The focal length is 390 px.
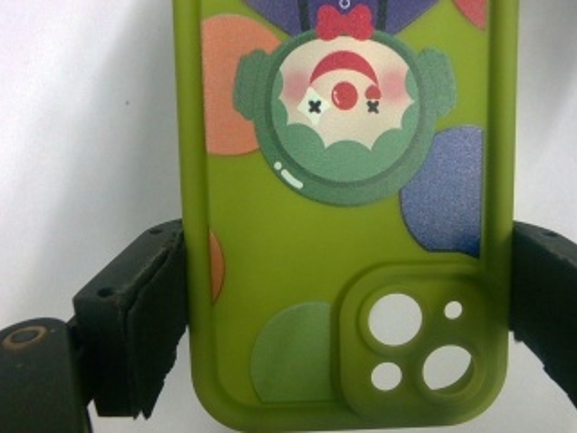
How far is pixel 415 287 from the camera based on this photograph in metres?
0.080

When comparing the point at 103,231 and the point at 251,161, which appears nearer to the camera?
the point at 251,161

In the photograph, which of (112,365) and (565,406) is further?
(565,406)

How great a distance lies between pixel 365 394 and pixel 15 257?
146 mm

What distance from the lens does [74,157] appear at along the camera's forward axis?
0.157 m

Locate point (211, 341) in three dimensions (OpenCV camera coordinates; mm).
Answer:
(-16, 26, 83)

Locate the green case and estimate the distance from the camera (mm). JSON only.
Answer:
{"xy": [345, 235], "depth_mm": 81}

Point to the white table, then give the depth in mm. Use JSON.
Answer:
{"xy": [38, 116], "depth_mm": 157}

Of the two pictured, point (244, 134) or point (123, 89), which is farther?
point (123, 89)

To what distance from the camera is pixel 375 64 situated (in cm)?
7.8

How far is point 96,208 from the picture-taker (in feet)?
0.513

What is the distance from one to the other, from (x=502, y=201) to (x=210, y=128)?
0.063 metres

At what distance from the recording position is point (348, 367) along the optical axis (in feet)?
0.267

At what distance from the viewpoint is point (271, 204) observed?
81 mm

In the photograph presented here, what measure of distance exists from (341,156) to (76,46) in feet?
0.431

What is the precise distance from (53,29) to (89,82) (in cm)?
2.4

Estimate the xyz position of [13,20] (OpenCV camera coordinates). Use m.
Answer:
(-0.106, -0.076, 0.157)

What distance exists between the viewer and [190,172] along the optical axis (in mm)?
81

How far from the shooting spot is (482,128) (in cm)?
7.9
